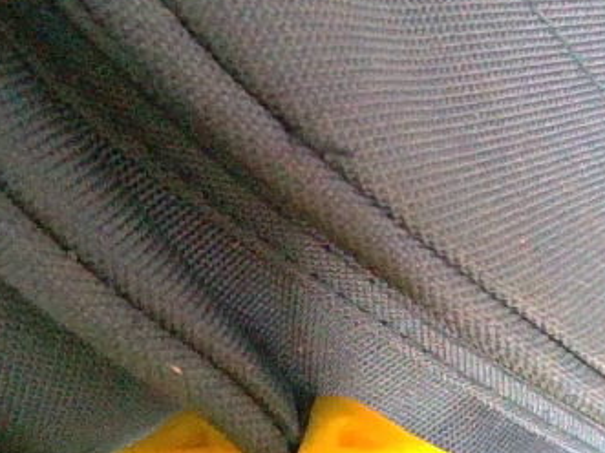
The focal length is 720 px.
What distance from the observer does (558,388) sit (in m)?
0.102

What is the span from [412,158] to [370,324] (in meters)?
0.021

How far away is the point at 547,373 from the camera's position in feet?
0.329

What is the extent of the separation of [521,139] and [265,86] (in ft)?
0.126

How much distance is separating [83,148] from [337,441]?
0.139 ft

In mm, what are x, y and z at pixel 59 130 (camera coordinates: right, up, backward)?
(-26, 10, -75)

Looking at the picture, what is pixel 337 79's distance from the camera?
81mm

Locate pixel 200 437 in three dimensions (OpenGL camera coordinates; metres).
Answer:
(-0.011, -0.023, -0.081)

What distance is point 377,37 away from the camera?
84 mm

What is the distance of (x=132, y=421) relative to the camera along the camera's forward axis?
0.319ft

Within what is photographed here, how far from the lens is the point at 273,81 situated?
7.7cm

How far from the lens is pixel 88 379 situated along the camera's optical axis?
0.300ft

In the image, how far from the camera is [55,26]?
0.070m

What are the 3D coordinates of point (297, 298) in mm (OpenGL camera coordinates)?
(-1, -9, -89)

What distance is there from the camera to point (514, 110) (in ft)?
0.312

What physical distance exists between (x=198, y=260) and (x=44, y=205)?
0.064 ft
